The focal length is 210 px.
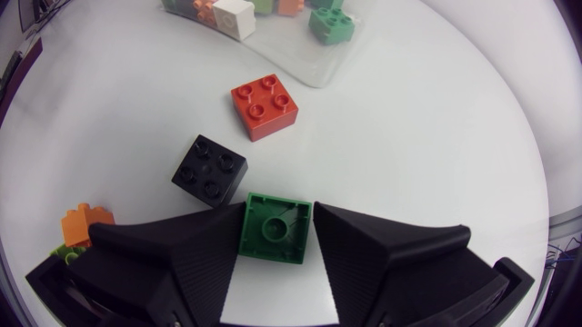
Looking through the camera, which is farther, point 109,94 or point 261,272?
point 109,94

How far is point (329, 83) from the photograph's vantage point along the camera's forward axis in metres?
0.154

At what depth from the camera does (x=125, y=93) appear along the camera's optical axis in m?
0.136

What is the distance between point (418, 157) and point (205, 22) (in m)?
0.228

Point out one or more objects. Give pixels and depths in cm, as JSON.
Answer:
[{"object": "black brick", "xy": [209, 170], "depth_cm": 10.5}, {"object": "green brick", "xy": [275, 226], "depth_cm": 11.3}, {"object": "red brick", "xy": [265, 107], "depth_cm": 11.6}]

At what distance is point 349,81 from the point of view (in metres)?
0.158

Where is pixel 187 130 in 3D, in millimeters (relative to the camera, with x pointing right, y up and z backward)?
(-65, 16, -130)

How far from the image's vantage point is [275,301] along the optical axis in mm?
100

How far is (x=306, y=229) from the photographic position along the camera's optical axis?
0.111 m

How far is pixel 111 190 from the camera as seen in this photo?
11.0cm

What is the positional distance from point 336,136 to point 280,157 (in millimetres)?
42

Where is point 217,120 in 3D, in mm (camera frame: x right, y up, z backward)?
(-44, 22, -135)

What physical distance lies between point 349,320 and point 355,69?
0.179 metres

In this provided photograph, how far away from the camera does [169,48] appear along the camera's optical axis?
0.155 m

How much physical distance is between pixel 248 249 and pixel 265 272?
17mm

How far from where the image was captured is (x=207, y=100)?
140 mm

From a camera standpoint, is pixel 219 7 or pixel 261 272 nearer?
pixel 261 272

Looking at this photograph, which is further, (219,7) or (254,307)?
(219,7)
